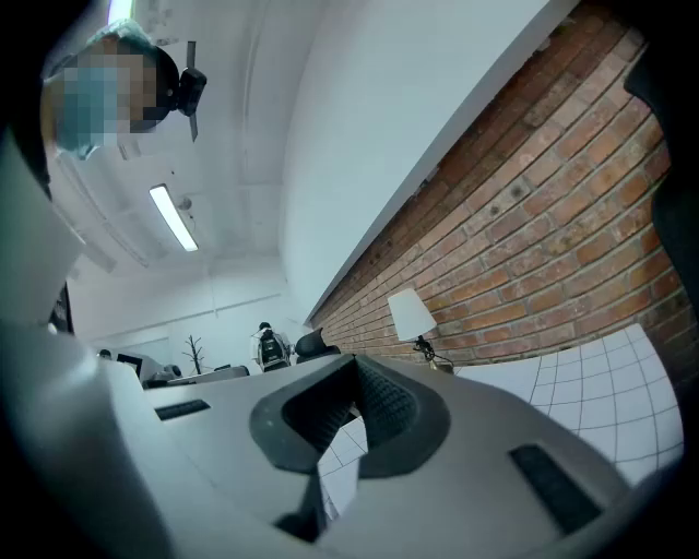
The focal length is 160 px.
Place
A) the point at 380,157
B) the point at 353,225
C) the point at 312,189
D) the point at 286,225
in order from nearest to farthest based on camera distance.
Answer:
the point at 380,157
the point at 353,225
the point at 312,189
the point at 286,225

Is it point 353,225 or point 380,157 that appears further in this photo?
point 353,225

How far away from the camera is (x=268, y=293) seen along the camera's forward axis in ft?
9.947

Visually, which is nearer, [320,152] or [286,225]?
[320,152]

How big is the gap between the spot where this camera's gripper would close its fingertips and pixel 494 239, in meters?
0.551

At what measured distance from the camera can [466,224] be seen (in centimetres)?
46.7

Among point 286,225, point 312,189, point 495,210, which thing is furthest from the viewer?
point 286,225

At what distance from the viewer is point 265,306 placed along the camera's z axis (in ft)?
9.558

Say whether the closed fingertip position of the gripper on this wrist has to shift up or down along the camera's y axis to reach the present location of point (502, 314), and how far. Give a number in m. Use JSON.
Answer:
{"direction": "down", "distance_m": 0.070}

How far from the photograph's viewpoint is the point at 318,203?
109.1cm

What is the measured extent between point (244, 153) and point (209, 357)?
10.193 ft

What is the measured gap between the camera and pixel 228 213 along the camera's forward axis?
206.2 cm

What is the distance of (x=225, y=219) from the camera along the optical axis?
7.011ft

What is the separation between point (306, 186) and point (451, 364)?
1525mm

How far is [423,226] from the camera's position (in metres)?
0.617

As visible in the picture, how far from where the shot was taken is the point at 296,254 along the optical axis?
1.997 meters

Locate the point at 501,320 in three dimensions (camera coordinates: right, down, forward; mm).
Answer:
(483, 143, 419)

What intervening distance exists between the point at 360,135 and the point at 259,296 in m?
3.148

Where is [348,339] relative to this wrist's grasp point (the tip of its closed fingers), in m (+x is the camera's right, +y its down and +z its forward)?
(-0.030, 0.553, 1.434)

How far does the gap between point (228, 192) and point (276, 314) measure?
86.77 inches

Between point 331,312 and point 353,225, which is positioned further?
point 331,312

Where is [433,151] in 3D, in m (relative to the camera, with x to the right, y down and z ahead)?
(0.236, -0.369, 0.389)

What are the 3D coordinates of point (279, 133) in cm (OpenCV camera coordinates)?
(-81.9, -158.9, 140.5)

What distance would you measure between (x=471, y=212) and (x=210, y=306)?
12.079 ft

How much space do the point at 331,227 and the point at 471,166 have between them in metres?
0.790

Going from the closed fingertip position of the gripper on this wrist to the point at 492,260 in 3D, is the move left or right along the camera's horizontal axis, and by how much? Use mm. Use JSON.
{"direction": "right", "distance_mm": 439}

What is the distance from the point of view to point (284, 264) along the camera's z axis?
3.096 m
